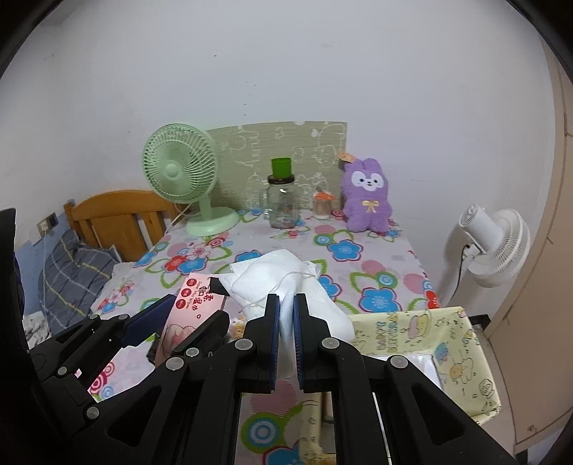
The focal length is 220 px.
Input: Find the distance between the spot at 457,221 and the spot at 343,127. Measure in centimeters.
Output: 55.3 cm
Input: quick check: the spot at 191,311 or the spot at 457,221 closer to cam?
Output: the spot at 191,311
Input: Could you work out the distance between the spot at 319,80 and the spot at 268,87 (centimeters)?
Output: 15.1 cm
Input: What is the distance between the camera and the spot at 298,79 (centimeters)?
Output: 50.2 cm
Input: does the spot at 319,80 sit further than 30 cm away from the lens
Answer yes or no.
Output: yes
Input: camera to the spot at 343,127 distance pls
Measure in centimeters.
Output: 56.6 cm
Input: Range to the spot at 159,267 (centimeters)?
Output: 48.5 cm
